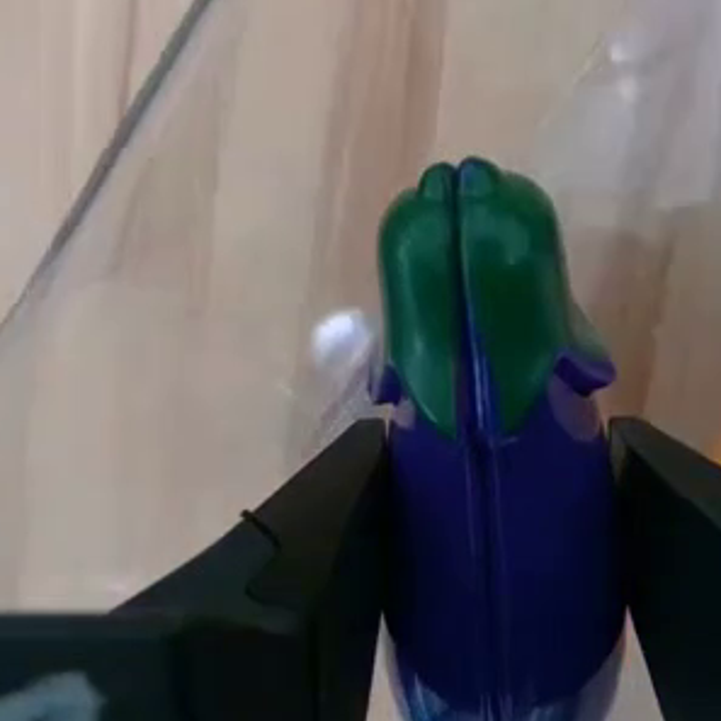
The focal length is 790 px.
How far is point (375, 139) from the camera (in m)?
0.151
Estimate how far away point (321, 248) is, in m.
0.157
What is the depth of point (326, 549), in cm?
6.8
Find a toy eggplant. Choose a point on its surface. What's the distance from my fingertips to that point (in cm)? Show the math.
Where the fingertips would meet: at (497, 450), depth: about 10.9 cm
Toy eggplant: at (506, 595), depth: about 7.8 cm
Forward = object depth - fingertip depth = 7.8 - 10.9 = -3.1 cm
Right of the fingertips: about -0.2 cm
Down from the fingertips: about 0.9 cm
Distance = sqrt(forward^2 + right^2 + down^2) = sqrt((-3.1)^2 + (-0.2)^2 + 0.9^2) = 3.2 cm
